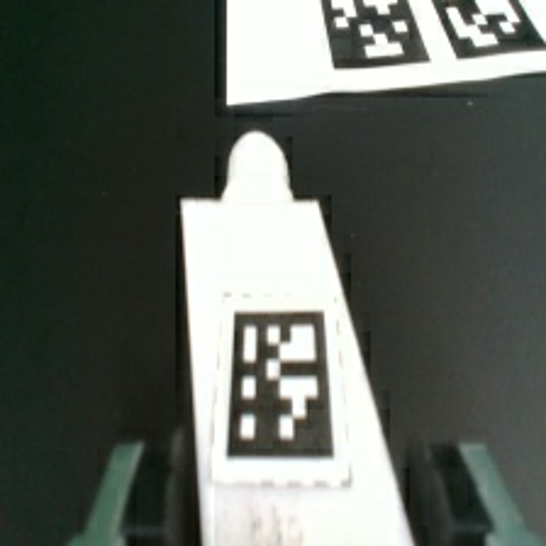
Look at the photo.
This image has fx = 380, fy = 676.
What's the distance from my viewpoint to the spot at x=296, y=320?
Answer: Approximately 0.083m.
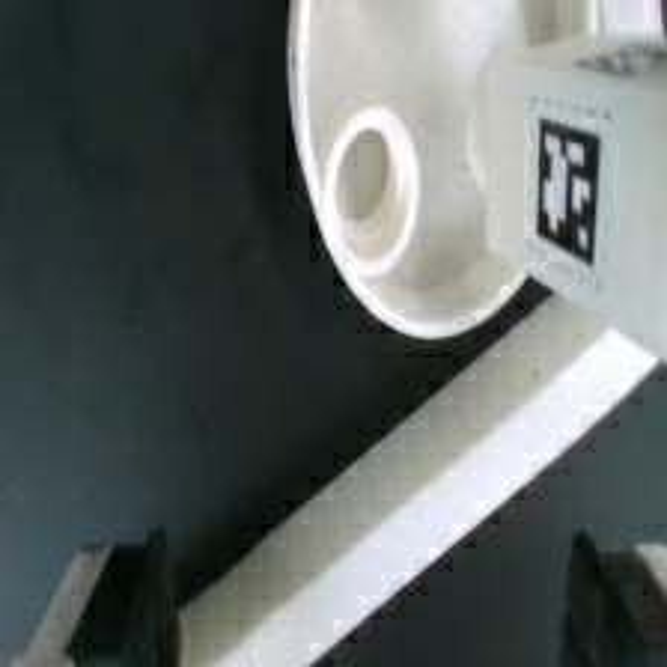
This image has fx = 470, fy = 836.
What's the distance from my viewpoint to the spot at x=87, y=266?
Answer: Approximately 0.171m.
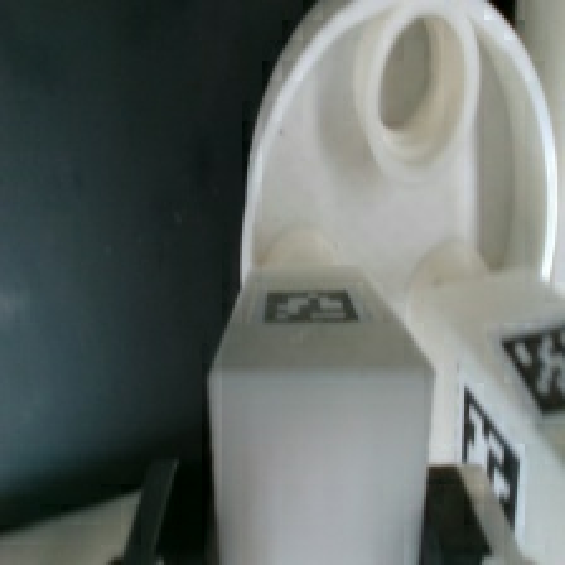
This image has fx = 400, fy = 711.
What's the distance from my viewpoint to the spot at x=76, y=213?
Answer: Approximately 0.147m.
